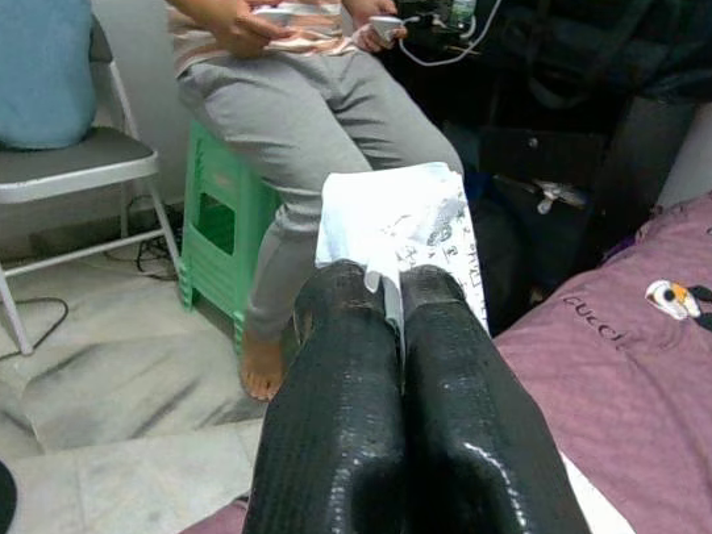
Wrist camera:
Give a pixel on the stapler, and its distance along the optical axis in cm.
There isn't a stapler in this view.
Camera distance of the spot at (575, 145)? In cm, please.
103.5 cm
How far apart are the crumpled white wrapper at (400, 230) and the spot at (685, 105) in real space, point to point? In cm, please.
122.7 cm
